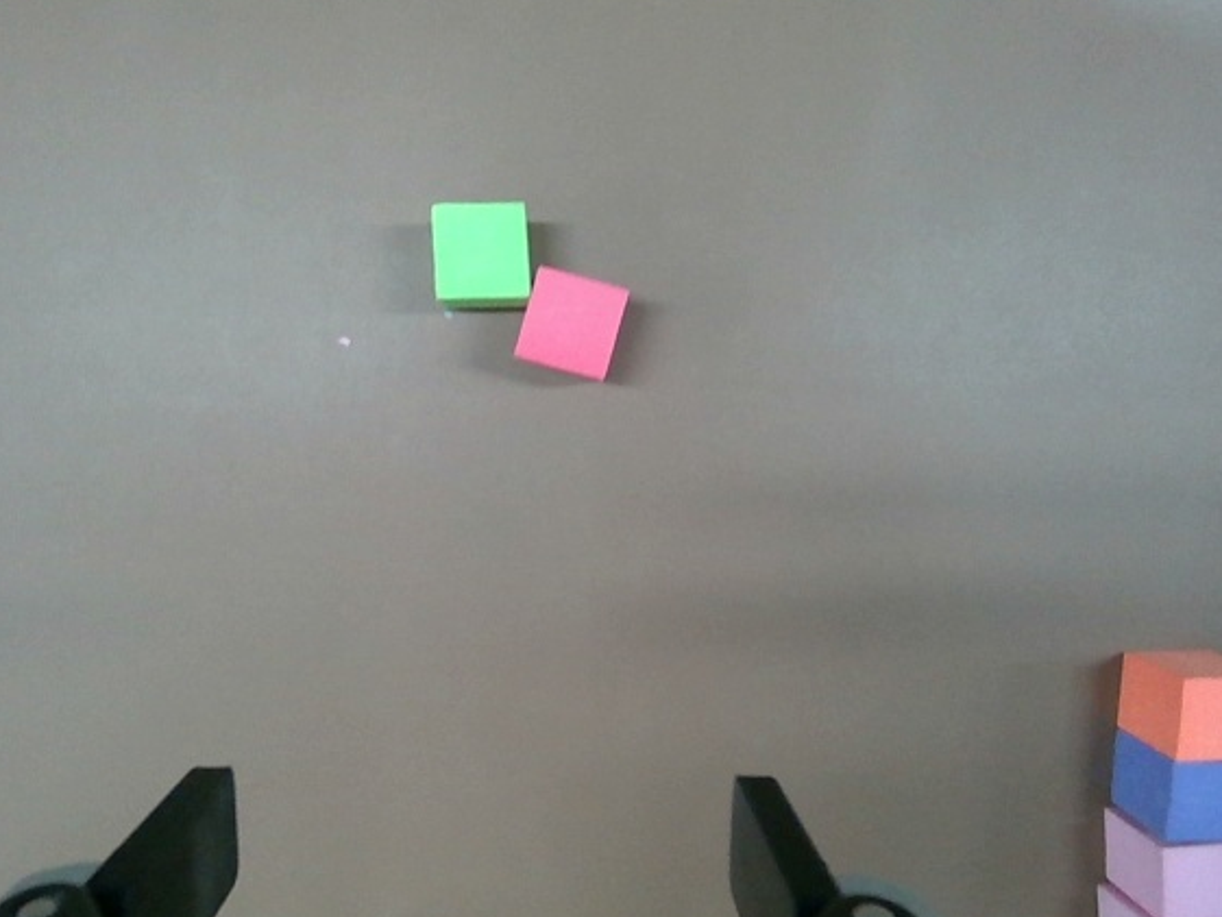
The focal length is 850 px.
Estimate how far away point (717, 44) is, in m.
0.577
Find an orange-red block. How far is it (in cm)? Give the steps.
Pixel: (1172, 706)
Edge pixels: (1172, 652), (1172, 756)
Span in pixels = 756 - 652 = 104 px
Physical span ≈ 7.5 cm
Depth = focal length × physical span / span in pixels = 850 × 7.5 / 104 = 61.3 cm
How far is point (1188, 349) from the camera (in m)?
0.598
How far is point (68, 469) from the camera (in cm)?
61.9
